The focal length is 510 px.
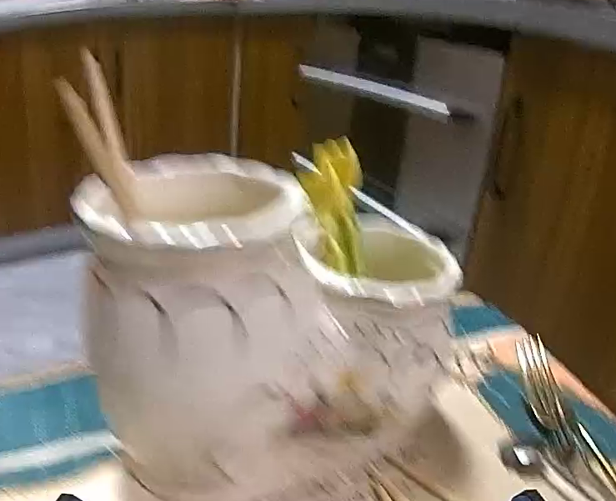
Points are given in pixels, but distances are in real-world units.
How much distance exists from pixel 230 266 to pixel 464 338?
242mm

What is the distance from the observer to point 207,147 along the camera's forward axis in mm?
1626

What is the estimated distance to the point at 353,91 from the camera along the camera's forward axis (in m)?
0.94

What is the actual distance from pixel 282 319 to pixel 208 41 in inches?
58.98

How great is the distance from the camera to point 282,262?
174 mm

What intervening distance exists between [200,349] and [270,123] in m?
1.29

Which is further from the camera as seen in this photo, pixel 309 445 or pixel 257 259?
pixel 309 445

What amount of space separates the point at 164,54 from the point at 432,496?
4.894 feet

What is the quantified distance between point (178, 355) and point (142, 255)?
0.04 metres

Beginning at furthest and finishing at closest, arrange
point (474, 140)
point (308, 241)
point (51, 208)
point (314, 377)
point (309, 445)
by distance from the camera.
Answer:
point (51, 208)
point (474, 140)
point (308, 241)
point (309, 445)
point (314, 377)

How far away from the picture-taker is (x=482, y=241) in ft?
2.45

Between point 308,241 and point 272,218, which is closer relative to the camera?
point 272,218

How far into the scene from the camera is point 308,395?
0.20m

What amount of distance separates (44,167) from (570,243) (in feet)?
4.57

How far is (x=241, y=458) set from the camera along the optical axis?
0.620 ft

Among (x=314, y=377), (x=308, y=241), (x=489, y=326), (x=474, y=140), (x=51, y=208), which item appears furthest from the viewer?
(x=51, y=208)

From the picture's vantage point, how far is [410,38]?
830 mm

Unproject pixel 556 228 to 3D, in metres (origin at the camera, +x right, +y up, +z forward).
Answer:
(0.323, 0.041, 0.620)

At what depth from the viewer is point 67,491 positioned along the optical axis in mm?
199

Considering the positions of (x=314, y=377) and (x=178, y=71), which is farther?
(x=178, y=71)

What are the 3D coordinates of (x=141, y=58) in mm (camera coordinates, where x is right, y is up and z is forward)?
(-481, 592, 1407)

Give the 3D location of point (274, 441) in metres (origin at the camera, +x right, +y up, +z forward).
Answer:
(-0.013, -0.077, 0.198)

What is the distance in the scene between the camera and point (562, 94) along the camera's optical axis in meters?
0.58
